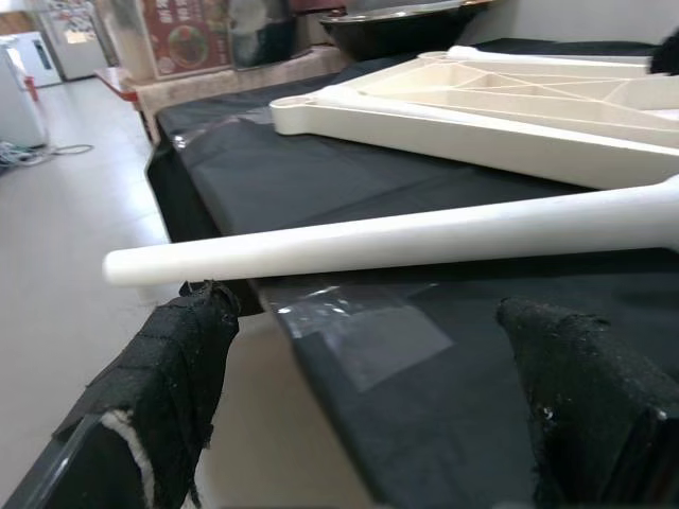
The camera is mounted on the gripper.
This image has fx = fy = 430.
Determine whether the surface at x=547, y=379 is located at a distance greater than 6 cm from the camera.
Yes.

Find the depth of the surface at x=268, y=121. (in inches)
Looks like 22.7 in.

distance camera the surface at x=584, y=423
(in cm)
Depth: 7.0 cm.

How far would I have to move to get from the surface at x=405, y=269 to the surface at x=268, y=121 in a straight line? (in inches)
~15.4 in

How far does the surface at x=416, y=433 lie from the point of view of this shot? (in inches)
About 6.7 in.

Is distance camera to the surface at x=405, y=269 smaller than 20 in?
Yes.

